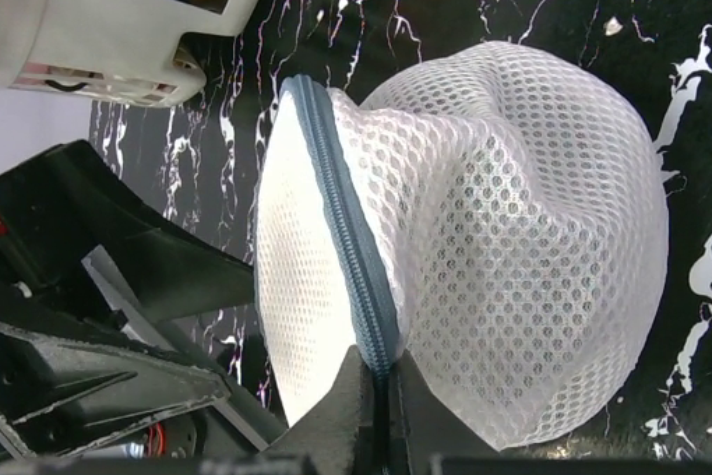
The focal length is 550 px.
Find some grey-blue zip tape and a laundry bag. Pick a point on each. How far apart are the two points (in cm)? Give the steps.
Grey-blue zip tape: at (376, 326), depth ~ 11.8 cm
Laundry bag: at (465, 220), depth ~ 13.8 cm
Offset across the image ~ 3.4 cm
Depth offset = 13.8 - 11.8 = 2.0 cm
Straight-line distance = sqrt(offset across the image**2 + depth offset**2) = sqrt(3.4**2 + 2.0**2) = 3.9 cm
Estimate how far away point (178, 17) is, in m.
0.340
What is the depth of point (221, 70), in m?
0.413
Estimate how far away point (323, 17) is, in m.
0.327
